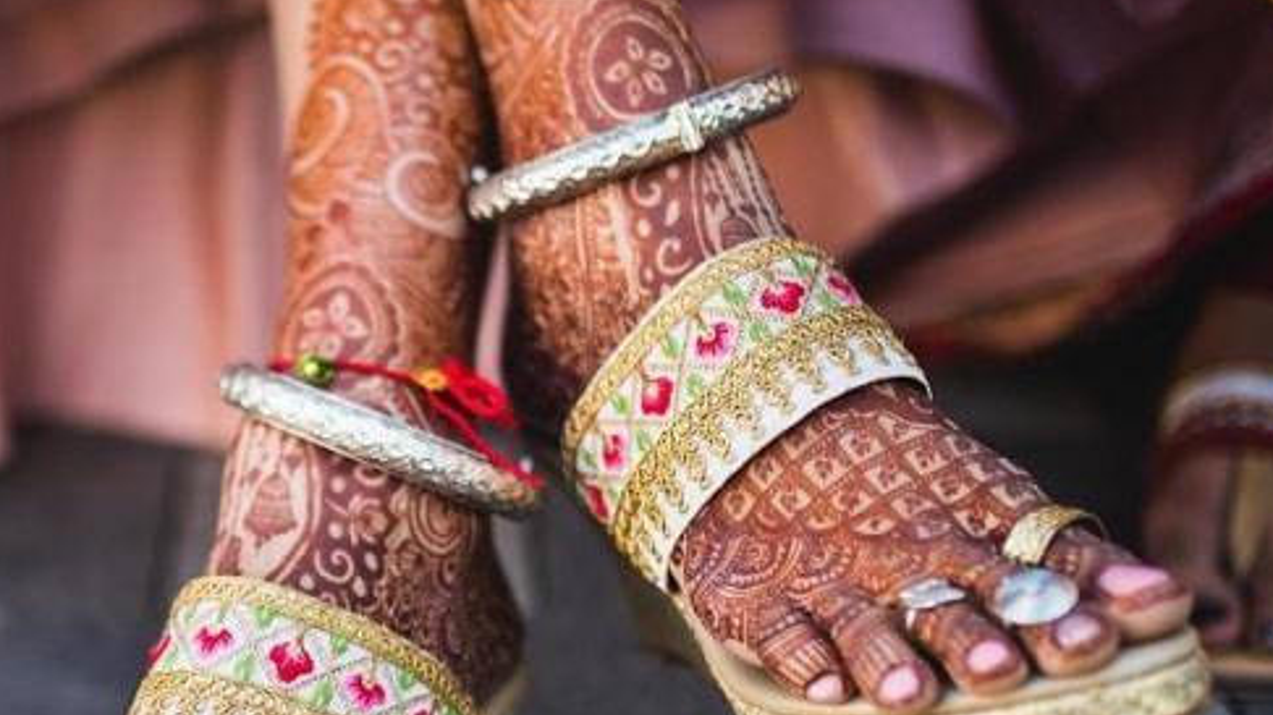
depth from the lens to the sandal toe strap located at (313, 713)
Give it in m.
about 0.762 m
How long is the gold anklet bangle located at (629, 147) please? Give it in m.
about 0.091 m
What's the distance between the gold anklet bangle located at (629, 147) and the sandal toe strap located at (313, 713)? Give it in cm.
about 16.6 cm
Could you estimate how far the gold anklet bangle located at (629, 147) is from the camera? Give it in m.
about 0.788 m
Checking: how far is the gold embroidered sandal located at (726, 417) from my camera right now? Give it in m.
about 0.770 m
